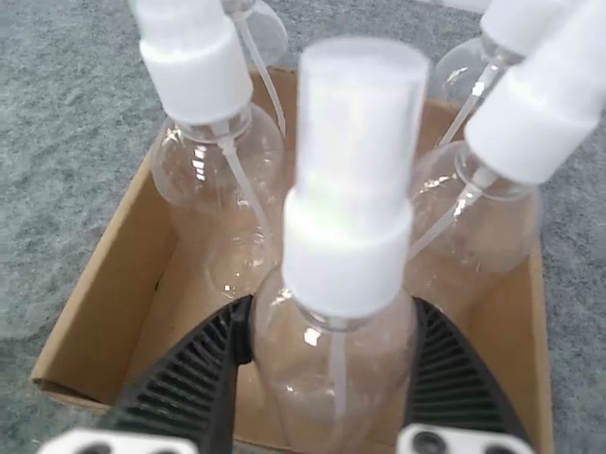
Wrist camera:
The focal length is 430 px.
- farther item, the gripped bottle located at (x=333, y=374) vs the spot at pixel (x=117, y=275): spot at pixel (x=117, y=275)
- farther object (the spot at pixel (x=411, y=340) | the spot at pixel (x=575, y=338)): spot at pixel (x=575, y=338)
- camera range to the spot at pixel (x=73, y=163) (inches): 11.5
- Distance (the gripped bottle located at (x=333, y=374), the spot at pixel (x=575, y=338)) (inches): 7.8
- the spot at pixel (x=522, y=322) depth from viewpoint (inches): 7.7
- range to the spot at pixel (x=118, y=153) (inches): 11.8
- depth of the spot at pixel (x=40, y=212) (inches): 10.6
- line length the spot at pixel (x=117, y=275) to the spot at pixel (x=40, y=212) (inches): 4.6
